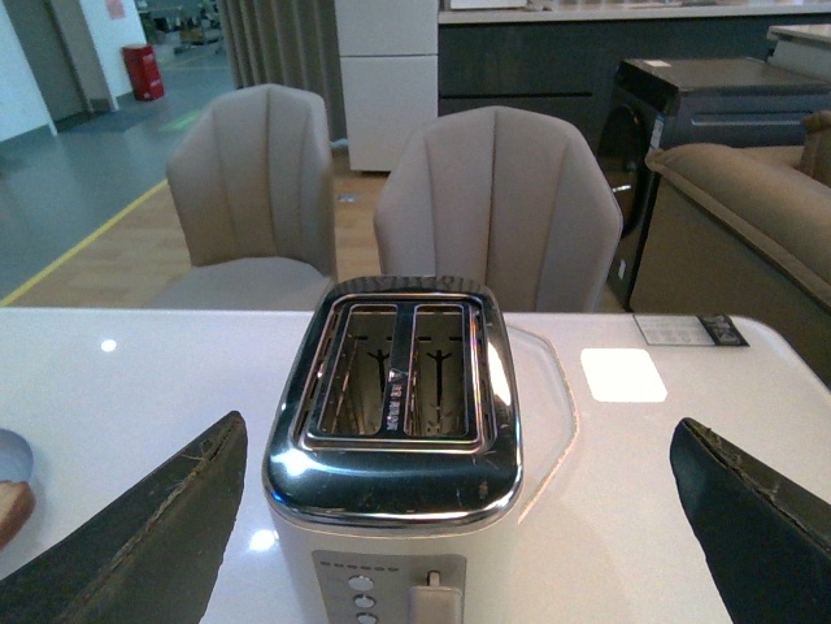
- the toaster @ (394, 460) left or right of hand: left
- up-down alignment to the toaster @ (394, 460), tool frame (centimetres; use signs: + is down): +14.5
- gripper advance to level with the toaster @ (394, 460) (centimetres): 13.5
